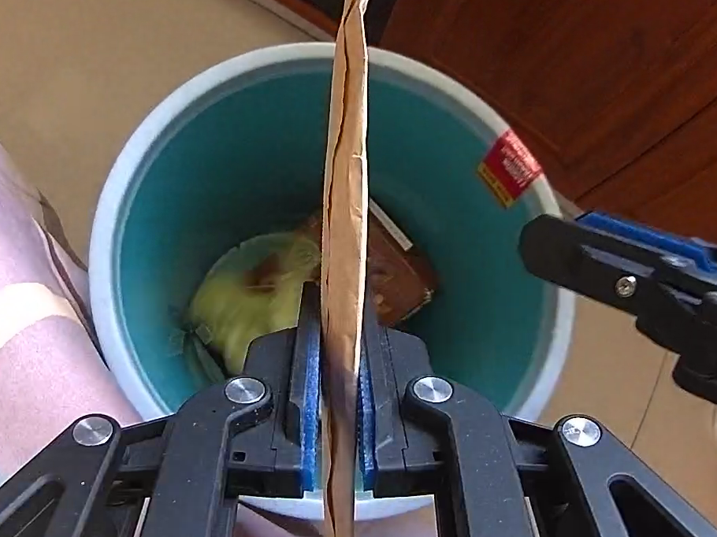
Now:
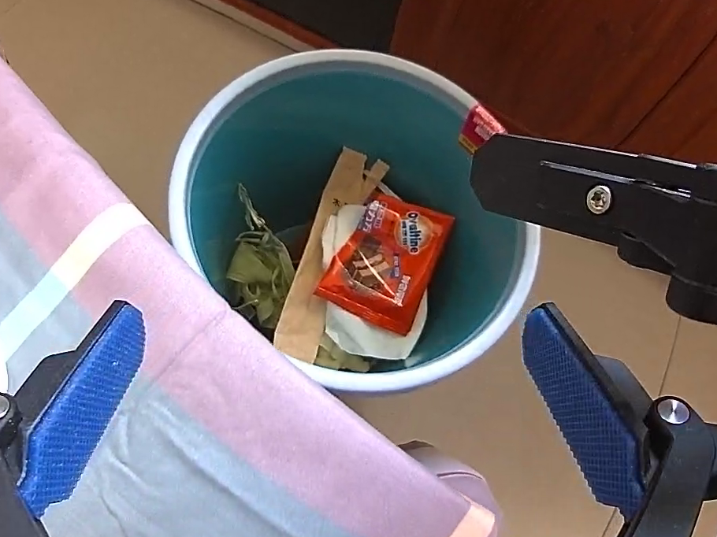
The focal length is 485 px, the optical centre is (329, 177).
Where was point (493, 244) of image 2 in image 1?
[507, 305]
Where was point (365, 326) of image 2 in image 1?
hidden
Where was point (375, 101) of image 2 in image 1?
[374, 111]
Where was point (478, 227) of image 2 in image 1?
[488, 277]
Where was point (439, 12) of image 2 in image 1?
out of view
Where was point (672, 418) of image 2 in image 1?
on the gripper
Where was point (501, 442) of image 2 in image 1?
hidden
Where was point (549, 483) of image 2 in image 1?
hidden
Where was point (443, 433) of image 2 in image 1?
hidden
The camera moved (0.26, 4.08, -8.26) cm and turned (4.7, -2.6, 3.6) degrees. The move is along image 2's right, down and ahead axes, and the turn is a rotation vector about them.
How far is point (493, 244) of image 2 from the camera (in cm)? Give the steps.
In image 1: (507, 305)
Lens distortion: too large to triangulate
Depth ≈ 33.4 cm
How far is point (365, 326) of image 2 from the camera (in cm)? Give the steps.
In image 1: hidden, so can't triangulate
Depth ≈ 37.3 cm
